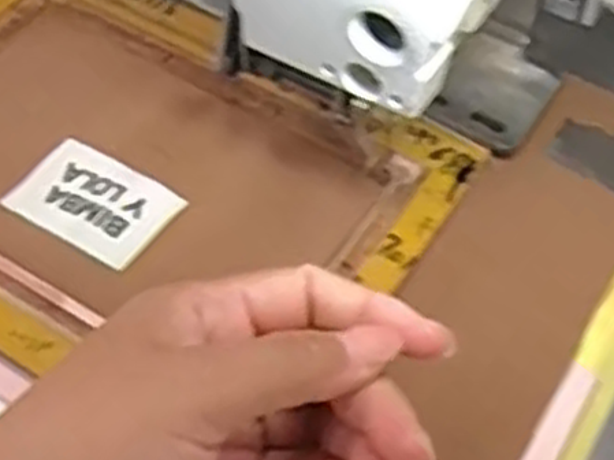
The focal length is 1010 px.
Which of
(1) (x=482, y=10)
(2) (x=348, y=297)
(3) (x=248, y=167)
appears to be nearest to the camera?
(2) (x=348, y=297)

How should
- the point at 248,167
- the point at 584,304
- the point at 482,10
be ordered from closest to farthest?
the point at 482,10, the point at 584,304, the point at 248,167

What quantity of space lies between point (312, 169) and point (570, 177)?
10.1cm

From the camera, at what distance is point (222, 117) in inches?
16.27

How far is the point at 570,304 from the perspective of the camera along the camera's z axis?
0.36m

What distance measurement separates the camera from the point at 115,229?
0.37m

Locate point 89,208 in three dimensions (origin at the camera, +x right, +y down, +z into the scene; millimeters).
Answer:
(-81, -8, 375)

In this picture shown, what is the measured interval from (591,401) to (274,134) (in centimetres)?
16.0

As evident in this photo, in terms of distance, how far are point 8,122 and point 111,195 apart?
0.06 meters

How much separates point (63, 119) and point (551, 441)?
0.726ft

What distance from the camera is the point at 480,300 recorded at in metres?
0.36

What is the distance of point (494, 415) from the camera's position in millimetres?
334

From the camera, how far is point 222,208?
383 mm

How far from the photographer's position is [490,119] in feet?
1.29

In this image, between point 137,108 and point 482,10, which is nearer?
point 482,10

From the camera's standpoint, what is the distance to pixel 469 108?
1.288 ft

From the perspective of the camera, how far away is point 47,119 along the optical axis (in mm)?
401

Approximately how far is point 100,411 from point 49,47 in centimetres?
24.1

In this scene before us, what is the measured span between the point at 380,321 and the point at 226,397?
56 mm

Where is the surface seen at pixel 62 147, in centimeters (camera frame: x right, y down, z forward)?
(-9.6, -3.2, 39.3)

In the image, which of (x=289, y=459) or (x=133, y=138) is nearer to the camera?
(x=289, y=459)

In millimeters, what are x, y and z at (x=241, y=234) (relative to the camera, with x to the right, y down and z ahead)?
(-24, 2, 374)
